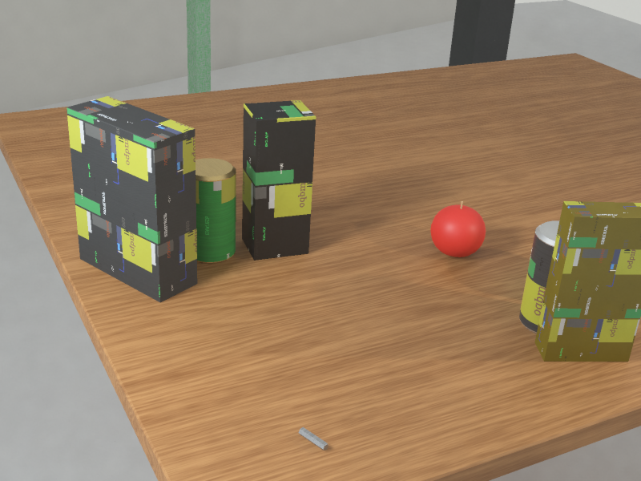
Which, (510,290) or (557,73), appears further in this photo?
(557,73)

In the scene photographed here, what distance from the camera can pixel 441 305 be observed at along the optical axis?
1.049 metres

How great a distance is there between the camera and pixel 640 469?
207.8cm

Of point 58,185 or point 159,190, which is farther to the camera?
point 58,185

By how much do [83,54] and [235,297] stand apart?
3.383m

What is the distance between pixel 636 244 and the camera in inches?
35.10

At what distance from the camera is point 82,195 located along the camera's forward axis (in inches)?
41.16

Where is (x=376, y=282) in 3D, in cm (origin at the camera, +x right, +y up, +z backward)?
(7.0, -5.3, -108.8)

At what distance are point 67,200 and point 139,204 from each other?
12.33 inches

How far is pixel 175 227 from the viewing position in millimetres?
995

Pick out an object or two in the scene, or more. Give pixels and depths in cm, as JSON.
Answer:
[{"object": "box", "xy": [593, 284], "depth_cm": 91.1}]

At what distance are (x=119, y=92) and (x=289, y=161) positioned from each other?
343.0 cm

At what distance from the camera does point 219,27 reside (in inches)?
181.98

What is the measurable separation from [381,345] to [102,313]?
12.70 inches

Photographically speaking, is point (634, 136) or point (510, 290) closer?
point (510, 290)

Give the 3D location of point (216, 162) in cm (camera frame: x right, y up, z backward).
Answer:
(-13.1, 9.9, -109.0)

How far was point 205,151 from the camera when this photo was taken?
1.435 meters

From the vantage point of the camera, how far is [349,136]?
1.532 meters
